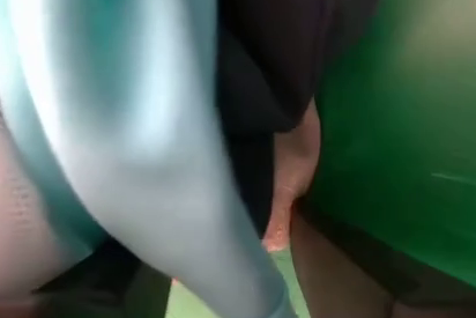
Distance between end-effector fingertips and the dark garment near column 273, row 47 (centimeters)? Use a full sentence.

The distance separating the dark garment near column 273, row 47 from the fingertips is 5.0 centimeters.

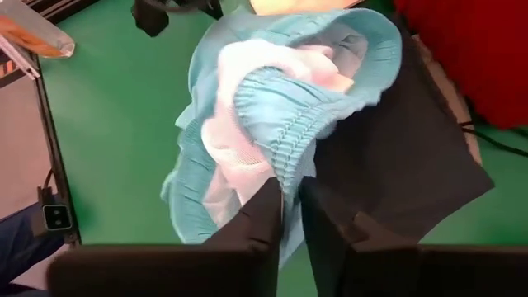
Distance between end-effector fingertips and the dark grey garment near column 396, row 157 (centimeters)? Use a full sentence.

The distance separating the dark grey garment near column 396, row 157 from the fingertips is 28.2 centimeters.

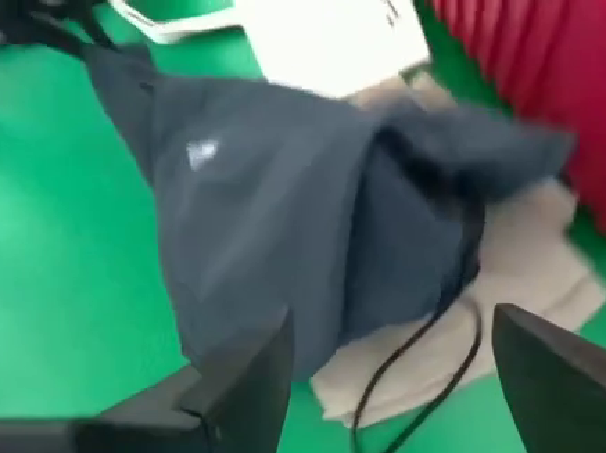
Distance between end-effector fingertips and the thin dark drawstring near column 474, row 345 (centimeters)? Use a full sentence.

The distance separating the thin dark drawstring near column 474, row 345 from the fingertips is 30.7 centimeters.

